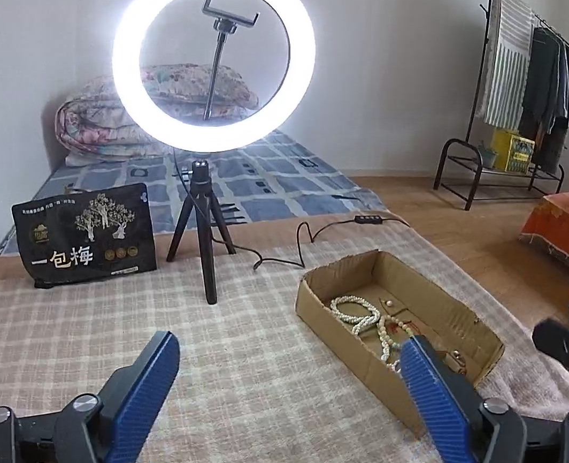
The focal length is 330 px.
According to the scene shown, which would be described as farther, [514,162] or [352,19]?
[514,162]

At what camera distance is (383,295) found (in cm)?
50.6

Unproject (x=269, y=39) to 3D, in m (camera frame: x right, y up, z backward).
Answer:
(-0.078, 0.976, -1.478)

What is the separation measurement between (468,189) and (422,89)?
77.3cm

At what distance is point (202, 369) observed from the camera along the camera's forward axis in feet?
1.192

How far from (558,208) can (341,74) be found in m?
1.387

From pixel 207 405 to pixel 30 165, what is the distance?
3.042 ft

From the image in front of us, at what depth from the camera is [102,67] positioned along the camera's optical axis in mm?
1245

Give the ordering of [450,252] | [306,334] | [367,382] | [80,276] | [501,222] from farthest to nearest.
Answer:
[501,222], [450,252], [80,276], [306,334], [367,382]

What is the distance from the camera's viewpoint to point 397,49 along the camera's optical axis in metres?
1.704

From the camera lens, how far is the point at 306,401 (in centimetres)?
33.6

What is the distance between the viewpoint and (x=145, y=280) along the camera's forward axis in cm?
49.8

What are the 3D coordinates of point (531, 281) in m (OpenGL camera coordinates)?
(1.120, -0.211, -1.174)

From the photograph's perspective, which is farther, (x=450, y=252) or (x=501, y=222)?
(x=501, y=222)

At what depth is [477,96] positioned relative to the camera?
163.0cm

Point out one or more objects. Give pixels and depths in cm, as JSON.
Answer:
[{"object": "black bag", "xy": [85, 235], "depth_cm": 45.2}, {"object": "checked blanket", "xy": [82, 350], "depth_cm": 35.2}]

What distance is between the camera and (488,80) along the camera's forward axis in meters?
1.577

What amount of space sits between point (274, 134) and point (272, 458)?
4.717 ft
